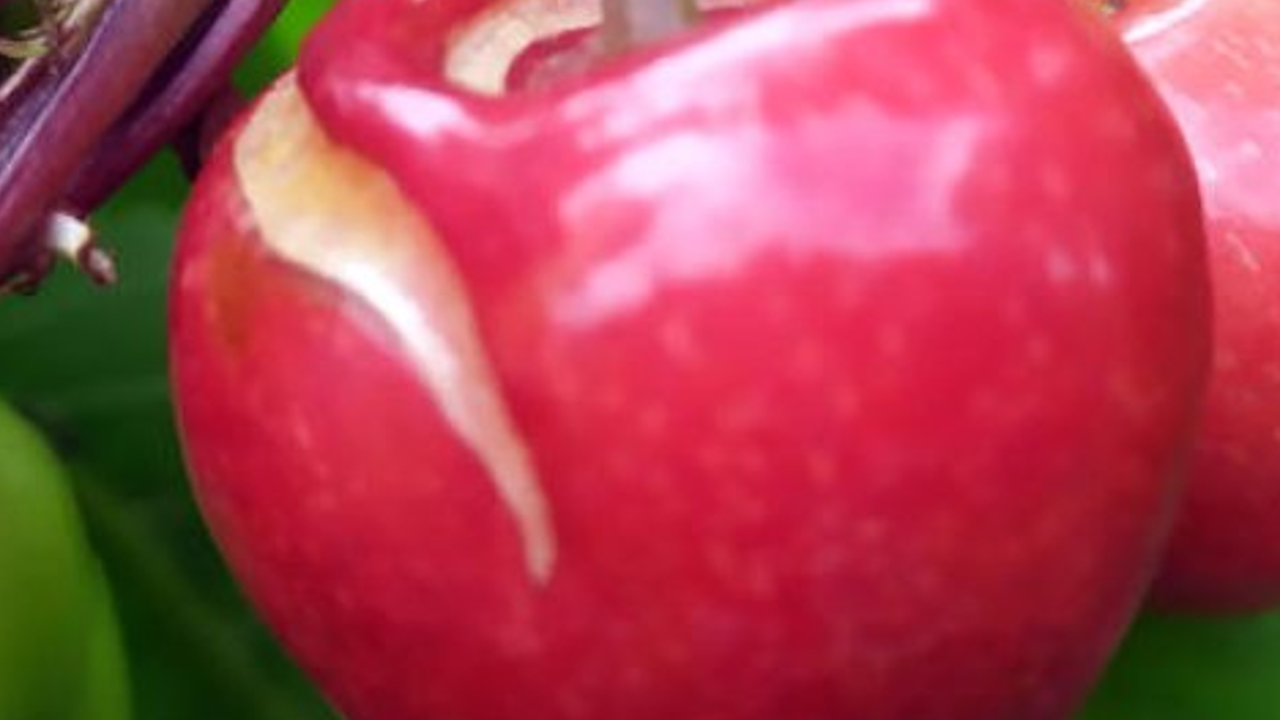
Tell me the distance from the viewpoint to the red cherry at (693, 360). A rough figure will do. approximately 9 cm
